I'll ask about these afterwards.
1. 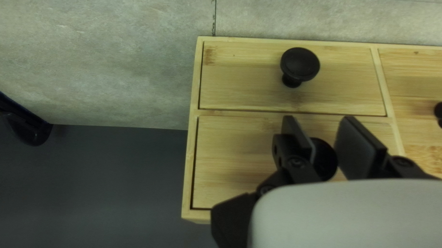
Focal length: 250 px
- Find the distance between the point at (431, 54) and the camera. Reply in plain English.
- Close to 22.8 centimeters.
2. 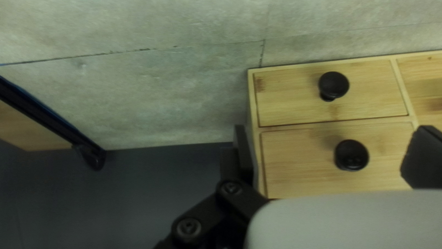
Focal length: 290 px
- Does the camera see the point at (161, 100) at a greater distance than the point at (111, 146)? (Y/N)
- N
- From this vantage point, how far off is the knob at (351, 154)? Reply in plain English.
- Somewhere near 26.1 centimeters.
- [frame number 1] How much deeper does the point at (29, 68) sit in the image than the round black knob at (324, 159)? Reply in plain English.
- by 14.4 centimeters
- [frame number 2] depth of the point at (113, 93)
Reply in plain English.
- Somewhere near 38.4 centimeters.
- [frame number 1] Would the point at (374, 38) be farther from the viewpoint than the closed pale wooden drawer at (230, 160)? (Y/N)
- Y
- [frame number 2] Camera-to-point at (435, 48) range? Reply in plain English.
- Roughly 33.8 centimeters from the viewpoint.
